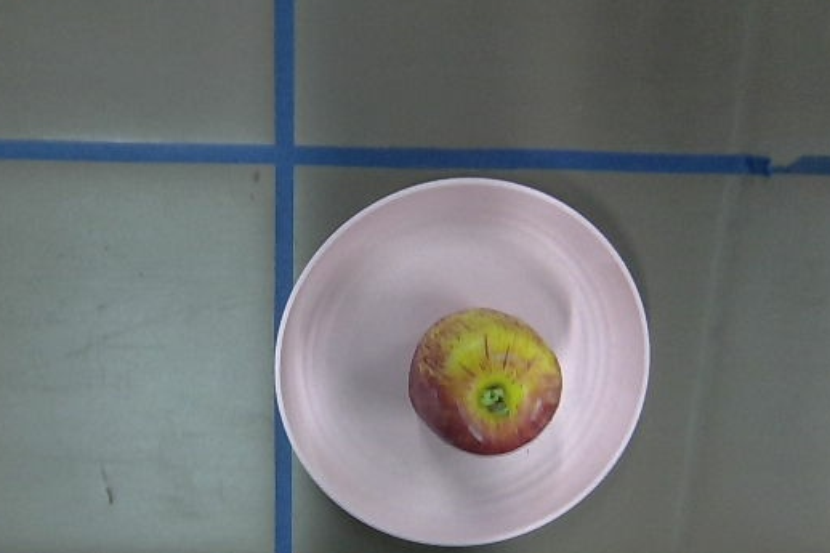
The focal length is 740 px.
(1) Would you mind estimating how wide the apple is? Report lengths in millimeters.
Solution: ~73 millimetres
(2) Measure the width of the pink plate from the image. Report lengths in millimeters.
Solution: ~196 millimetres
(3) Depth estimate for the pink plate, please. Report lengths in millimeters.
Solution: ~396 millimetres
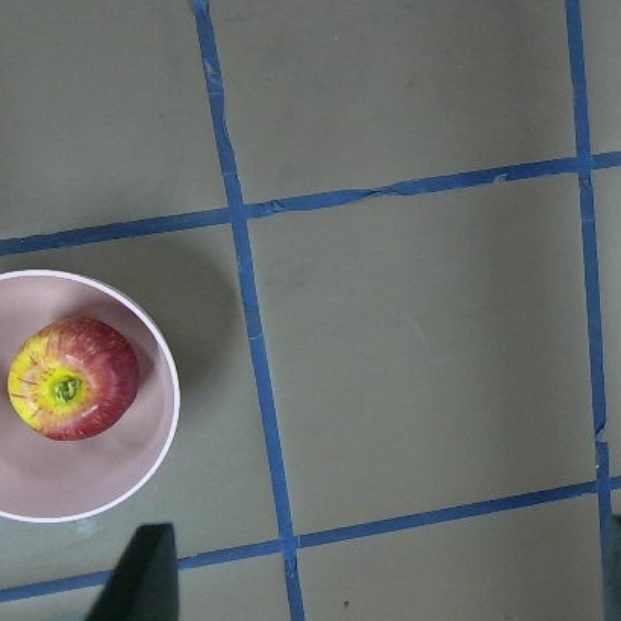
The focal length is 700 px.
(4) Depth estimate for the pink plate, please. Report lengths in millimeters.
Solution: ~430 millimetres
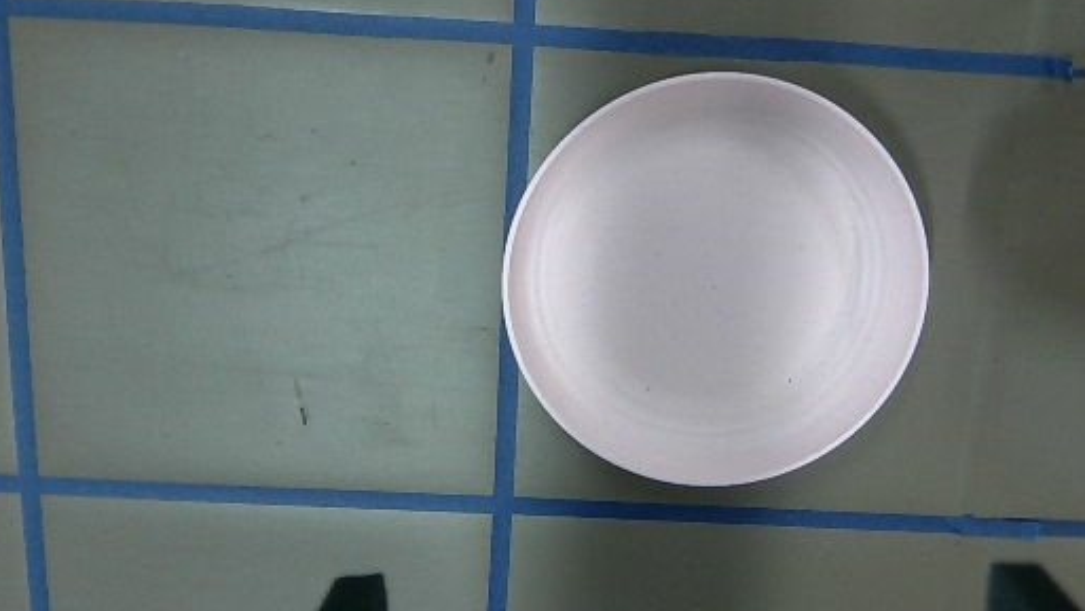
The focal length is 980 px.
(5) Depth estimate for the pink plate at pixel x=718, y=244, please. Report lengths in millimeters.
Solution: ~473 millimetres
